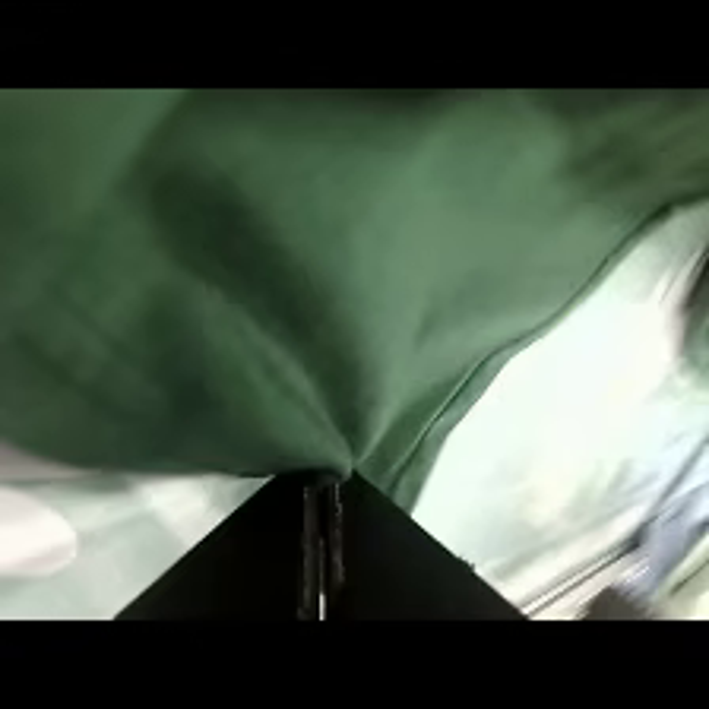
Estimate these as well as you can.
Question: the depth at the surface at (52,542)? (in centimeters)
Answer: It's about 14.0 centimeters away.

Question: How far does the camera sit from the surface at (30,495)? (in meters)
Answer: 0.130 meters from the camera.

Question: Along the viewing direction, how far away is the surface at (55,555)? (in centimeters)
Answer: About 14.3 centimeters.

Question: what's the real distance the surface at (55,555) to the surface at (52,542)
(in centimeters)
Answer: The distance is about 0.4 centimeters.

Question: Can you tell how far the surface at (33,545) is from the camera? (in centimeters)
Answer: I'd estimate 13.8 centimeters.

